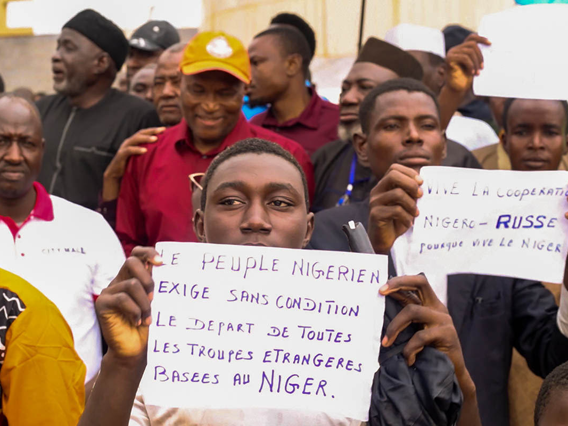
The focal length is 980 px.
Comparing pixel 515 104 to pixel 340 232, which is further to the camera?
pixel 515 104

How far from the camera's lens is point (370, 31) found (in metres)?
8.40

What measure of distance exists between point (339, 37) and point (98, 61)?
2.70 m

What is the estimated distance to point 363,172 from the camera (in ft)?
16.2

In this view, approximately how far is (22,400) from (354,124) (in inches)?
121

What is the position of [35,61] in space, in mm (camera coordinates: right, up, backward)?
(-3950, 2411, -15622)

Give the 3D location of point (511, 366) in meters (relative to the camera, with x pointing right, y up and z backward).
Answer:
(1.05, -0.71, -4.54)

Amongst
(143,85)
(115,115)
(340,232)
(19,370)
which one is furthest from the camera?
(143,85)

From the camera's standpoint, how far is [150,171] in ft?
16.8

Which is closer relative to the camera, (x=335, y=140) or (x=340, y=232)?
(x=340, y=232)

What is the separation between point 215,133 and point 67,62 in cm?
183

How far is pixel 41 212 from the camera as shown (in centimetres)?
461

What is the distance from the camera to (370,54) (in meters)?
5.86

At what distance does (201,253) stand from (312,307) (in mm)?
326

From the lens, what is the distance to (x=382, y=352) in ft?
8.88

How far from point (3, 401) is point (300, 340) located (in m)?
0.97

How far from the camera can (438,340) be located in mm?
2615

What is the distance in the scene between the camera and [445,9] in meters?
8.43

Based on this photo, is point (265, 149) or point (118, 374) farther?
point (265, 149)

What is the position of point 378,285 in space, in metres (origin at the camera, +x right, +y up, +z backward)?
(0.25, -0.19, -2.58)

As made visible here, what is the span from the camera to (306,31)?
7318mm

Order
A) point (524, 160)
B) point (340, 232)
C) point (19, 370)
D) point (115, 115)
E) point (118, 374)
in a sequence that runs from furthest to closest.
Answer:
point (115, 115) > point (524, 160) > point (340, 232) > point (19, 370) > point (118, 374)

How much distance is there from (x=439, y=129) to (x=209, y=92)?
1478mm
